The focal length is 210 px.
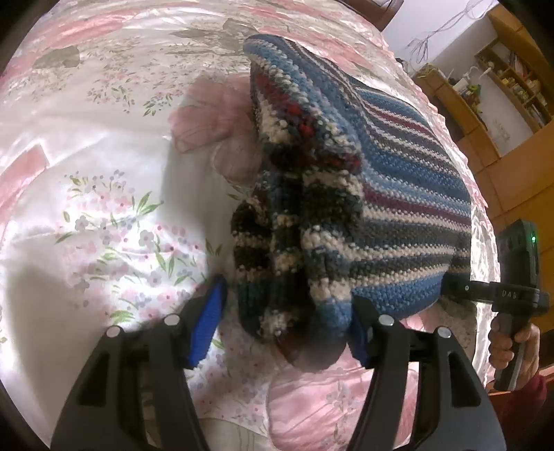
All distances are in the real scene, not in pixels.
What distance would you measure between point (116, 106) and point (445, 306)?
341 mm

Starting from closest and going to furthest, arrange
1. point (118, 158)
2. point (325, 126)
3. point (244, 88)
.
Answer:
point (325, 126) → point (118, 158) → point (244, 88)

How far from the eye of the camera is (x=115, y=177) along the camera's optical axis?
0.291ft

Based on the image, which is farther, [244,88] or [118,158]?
[244,88]

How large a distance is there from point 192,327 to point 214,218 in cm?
5.8

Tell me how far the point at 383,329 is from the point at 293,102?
9.2 centimetres

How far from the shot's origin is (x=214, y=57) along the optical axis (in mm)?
176

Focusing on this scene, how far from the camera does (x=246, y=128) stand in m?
0.146

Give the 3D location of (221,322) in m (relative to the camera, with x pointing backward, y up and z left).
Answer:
(-0.092, -0.045, 0.027)

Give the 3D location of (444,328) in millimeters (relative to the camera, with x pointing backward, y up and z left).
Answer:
(-61, -42, -70)

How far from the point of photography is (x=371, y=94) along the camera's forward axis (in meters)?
0.178

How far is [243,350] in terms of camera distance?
91 millimetres

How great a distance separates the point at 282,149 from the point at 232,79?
0.157m

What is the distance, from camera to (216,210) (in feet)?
0.361

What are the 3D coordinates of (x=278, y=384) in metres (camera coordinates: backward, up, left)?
(-0.090, -0.083, 0.000)

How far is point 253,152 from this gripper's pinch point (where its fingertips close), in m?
0.088

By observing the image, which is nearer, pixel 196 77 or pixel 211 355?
pixel 211 355

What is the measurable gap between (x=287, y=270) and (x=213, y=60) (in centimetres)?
23.4

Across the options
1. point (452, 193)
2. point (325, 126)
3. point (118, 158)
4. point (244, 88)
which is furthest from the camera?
point (244, 88)

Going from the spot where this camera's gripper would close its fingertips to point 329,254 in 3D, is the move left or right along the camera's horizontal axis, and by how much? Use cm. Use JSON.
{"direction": "right", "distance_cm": 1.8}

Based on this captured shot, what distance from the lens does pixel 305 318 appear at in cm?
7.6

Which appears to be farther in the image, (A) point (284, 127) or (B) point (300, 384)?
(B) point (300, 384)

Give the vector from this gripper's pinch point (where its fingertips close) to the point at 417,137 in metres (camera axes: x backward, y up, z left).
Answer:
(-0.026, 0.121, -0.133)

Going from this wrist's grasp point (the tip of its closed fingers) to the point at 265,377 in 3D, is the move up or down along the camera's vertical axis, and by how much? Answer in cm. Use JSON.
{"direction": "down", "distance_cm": 4.2}

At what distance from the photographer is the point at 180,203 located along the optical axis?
102 millimetres

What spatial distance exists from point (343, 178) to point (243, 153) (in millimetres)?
84

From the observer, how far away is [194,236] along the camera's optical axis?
10.0 centimetres
